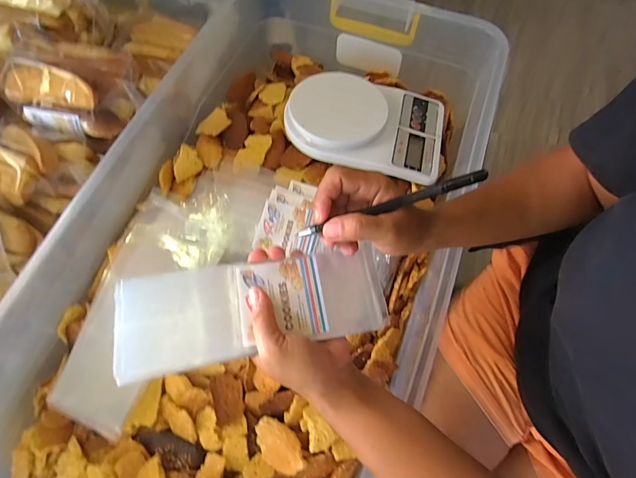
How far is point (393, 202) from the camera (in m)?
0.31
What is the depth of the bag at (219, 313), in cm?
33.1
